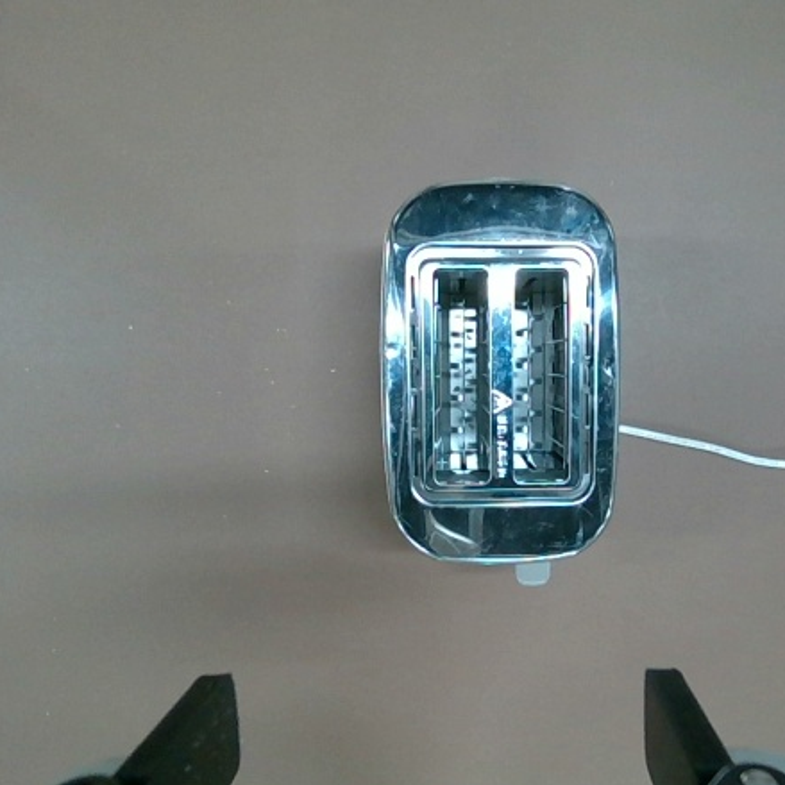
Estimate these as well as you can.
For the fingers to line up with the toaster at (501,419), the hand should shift 0.02 m right.
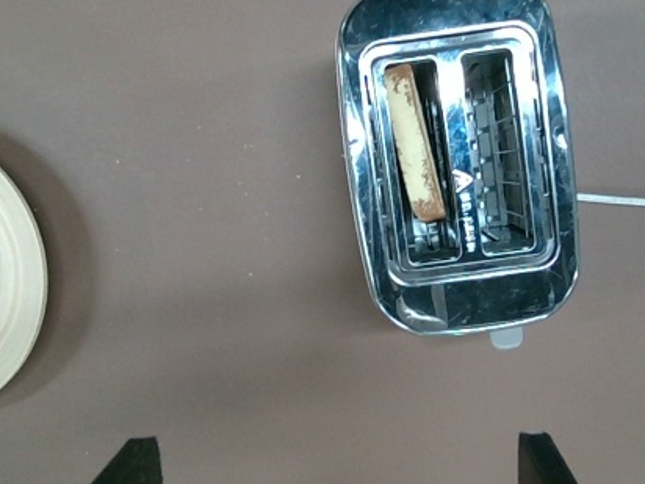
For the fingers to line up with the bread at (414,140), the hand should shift 0.03 m right.
